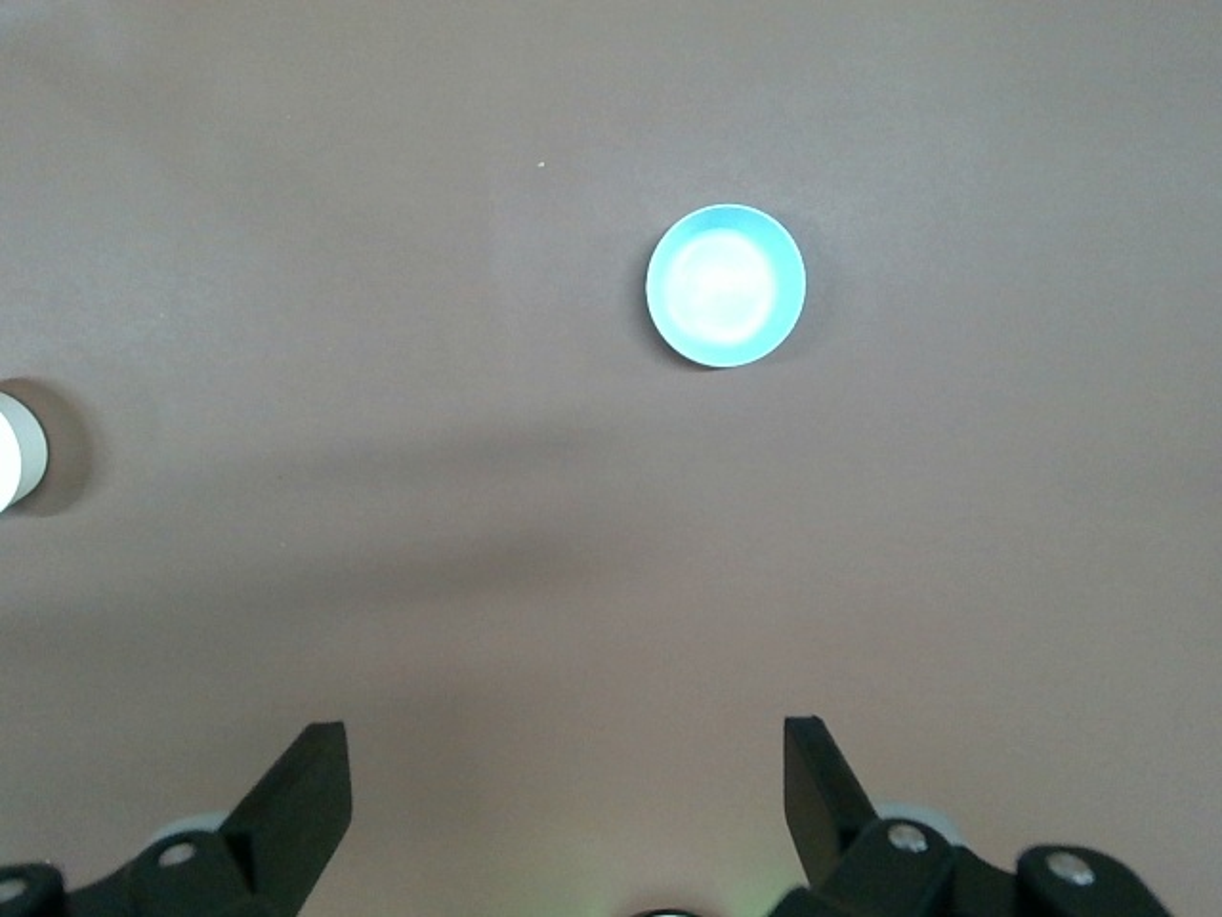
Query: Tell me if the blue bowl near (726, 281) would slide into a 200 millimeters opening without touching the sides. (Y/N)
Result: Y
